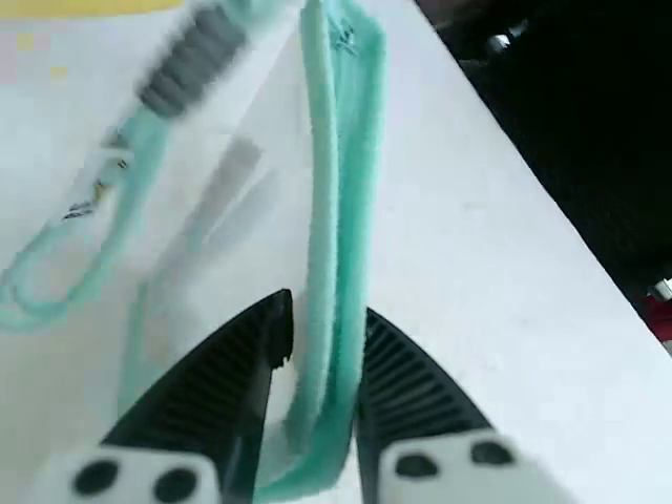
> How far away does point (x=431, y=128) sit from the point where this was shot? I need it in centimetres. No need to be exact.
45 cm.
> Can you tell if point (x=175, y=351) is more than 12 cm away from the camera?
Yes.
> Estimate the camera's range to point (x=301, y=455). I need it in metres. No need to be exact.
0.11 m.
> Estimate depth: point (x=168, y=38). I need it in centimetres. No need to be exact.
36 cm.
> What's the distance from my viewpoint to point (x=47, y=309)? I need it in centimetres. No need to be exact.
26 cm.
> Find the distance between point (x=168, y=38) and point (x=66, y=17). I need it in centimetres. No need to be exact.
7 cm.
